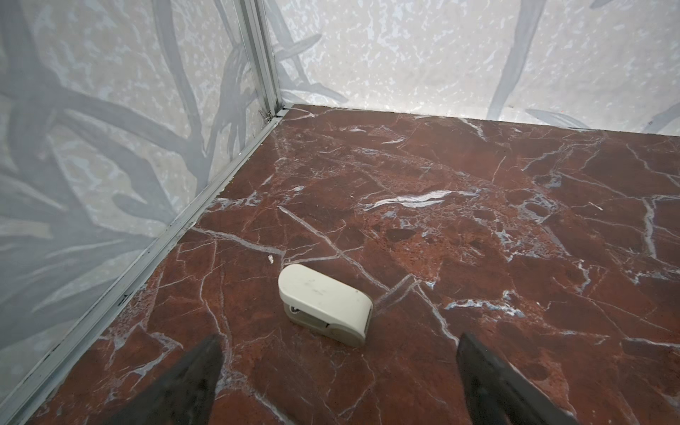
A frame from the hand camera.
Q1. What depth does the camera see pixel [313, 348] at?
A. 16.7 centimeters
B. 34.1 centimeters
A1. A.

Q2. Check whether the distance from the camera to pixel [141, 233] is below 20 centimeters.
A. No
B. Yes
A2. A.

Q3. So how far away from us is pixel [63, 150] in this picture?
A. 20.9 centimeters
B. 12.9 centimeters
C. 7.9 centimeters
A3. A.

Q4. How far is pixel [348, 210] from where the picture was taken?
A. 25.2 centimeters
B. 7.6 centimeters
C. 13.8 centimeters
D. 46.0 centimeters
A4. A.

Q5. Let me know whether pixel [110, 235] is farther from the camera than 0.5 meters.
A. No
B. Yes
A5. A.

